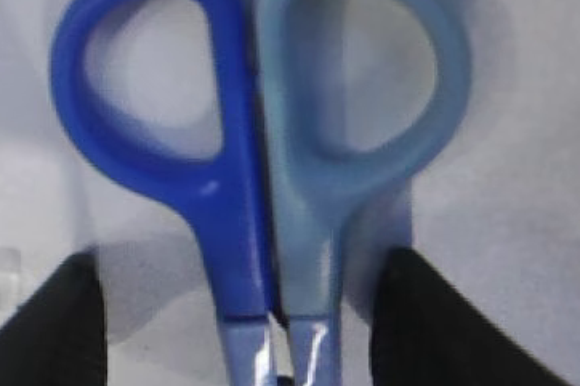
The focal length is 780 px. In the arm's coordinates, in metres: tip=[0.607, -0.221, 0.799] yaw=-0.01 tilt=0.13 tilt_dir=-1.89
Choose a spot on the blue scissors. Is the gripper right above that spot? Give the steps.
Blue scissors: at (263, 172)
Going straight down, the gripper lands at: (234, 274)
Error right in the image: about 0.004 m
Error up in the image: about 0.021 m
Image right, in the arm's axes = (cos(yaw), sin(yaw)) = (cos(-0.01), sin(-0.01)) = (1.000, -0.010)
Image up, in the arm's axes = (-sin(yaw), cos(yaw)) = (0.010, 1.000)
Move = error right * image right + error up * image up = 0.004 * (1.000, -0.010) + 0.021 * (0.010, 1.000) = (0.004, 0.021) m
New position = tip + move = (0.607, -0.221) + (0.004, 0.021) = (0.611, -0.200) m
Distance to move = sqrt(0.004^2 + 0.021^2) = 0.021 m
Lined up (within 0.02 m)? 0.021 >= 0.02, so no
